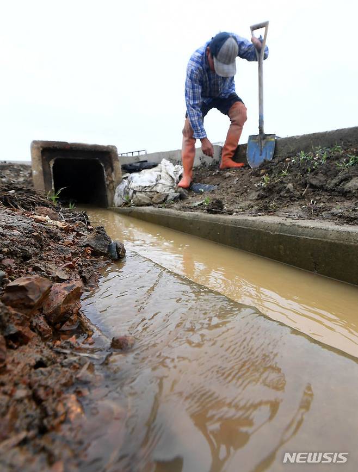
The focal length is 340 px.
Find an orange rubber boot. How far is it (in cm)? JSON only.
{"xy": [233, 135], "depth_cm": 248.0}
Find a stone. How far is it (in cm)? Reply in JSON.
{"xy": [62, 301], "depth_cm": 79.4}
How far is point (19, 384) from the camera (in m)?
0.646
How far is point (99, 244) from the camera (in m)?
1.199
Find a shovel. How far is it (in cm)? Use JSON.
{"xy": [260, 140], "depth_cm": 234.1}
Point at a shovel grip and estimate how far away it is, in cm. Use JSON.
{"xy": [260, 76], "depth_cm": 232.4}
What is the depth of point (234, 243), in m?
1.533
